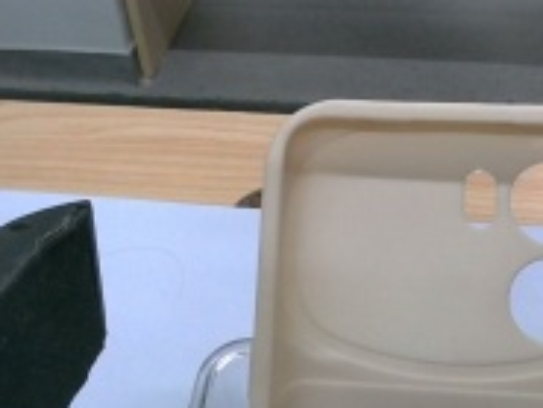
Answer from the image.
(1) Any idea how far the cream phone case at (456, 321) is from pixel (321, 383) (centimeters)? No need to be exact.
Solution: 3 centimeters.
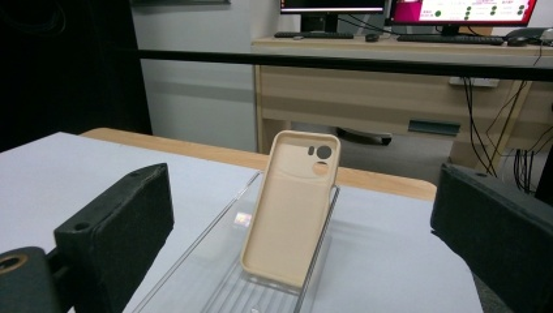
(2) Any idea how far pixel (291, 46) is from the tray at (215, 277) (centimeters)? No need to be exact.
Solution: 126 centimeters.
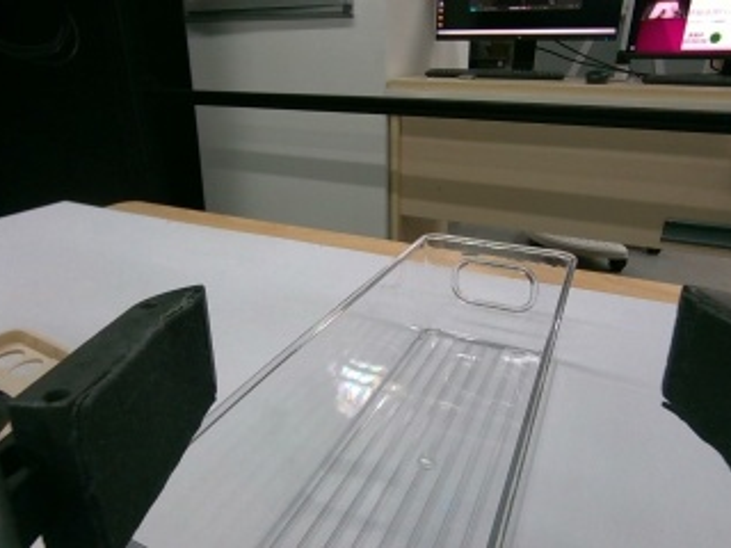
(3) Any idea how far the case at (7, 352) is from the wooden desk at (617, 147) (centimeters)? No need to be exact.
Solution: 135 centimeters.
